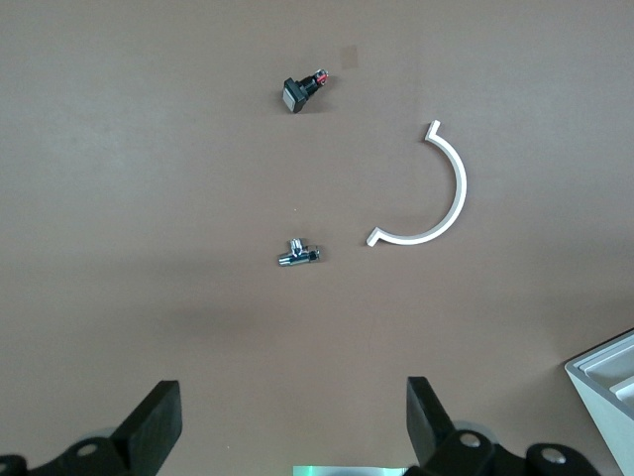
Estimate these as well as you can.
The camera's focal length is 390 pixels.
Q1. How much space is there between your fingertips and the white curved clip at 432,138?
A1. The fingertips are 44.5 cm from the white curved clip at 432,138.

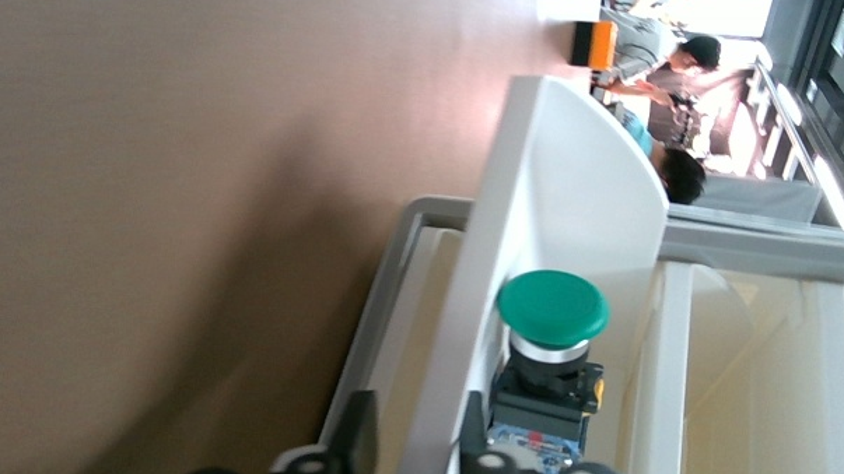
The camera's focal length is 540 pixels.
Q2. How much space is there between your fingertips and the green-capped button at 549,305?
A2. The fingertips are 5.7 cm from the green-capped button at 549,305.

